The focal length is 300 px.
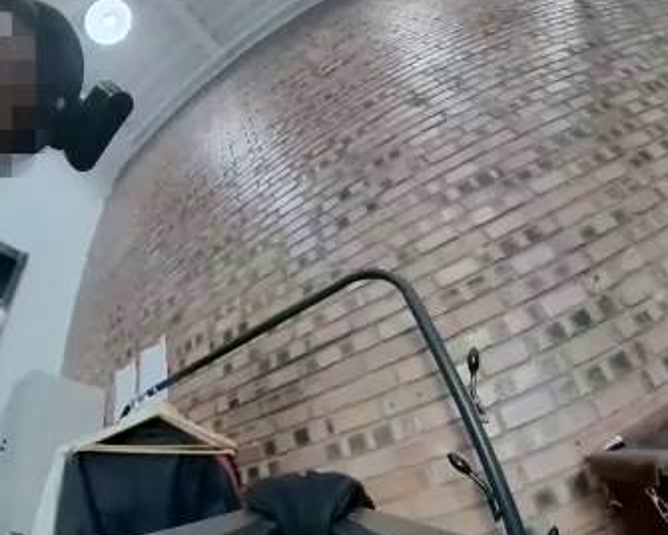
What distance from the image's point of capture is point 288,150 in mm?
1490

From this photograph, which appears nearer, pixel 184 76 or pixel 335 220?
pixel 335 220

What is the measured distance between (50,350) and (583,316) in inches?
119.12

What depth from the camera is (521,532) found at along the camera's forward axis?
27.7cm

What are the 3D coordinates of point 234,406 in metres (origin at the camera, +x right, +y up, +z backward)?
(-0.316, -0.432, -0.854)

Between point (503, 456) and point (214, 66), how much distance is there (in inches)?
175.64

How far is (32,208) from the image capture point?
2.207m

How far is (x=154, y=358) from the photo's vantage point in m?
1.168

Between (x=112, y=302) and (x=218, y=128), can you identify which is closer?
(x=112, y=302)

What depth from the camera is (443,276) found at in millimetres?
791

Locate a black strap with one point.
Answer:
(302, 508)

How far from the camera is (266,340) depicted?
3.070ft

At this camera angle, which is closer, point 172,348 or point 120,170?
point 172,348

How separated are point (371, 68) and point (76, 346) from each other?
261.8 cm

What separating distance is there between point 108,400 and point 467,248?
1706mm

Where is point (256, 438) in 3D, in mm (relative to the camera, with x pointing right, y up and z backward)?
(-223, -489, -764)

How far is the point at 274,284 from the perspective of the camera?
1049 millimetres

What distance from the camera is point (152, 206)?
2.071 meters
